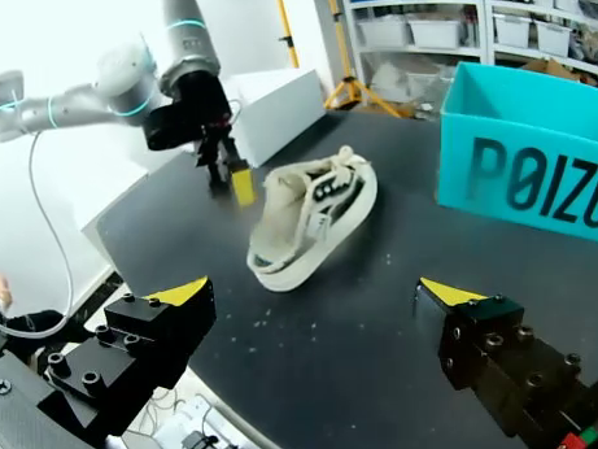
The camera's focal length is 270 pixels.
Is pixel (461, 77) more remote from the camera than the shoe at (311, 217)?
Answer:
Yes
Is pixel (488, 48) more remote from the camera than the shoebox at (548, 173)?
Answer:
Yes
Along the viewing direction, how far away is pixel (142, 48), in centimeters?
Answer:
Looks like 29.2 centimeters.
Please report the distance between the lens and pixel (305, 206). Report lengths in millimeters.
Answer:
It's 343 millimeters away.
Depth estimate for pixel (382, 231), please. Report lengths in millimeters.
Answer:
Roughly 385 millimeters from the viewpoint.
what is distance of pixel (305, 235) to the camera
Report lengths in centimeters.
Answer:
About 35.5 centimeters from the camera.
